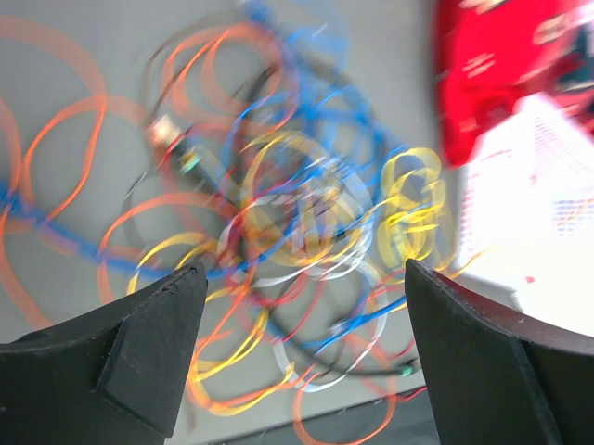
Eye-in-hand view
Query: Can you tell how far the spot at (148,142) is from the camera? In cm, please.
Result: 28 centimeters.
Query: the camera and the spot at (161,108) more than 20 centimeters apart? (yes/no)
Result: yes
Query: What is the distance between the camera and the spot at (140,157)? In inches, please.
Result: Maybe 11 inches.
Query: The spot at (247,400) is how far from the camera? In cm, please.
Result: Estimated at 32 centimeters.
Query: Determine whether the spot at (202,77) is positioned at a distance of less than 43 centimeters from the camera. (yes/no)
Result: yes
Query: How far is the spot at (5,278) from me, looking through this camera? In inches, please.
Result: Looks like 9 inches.
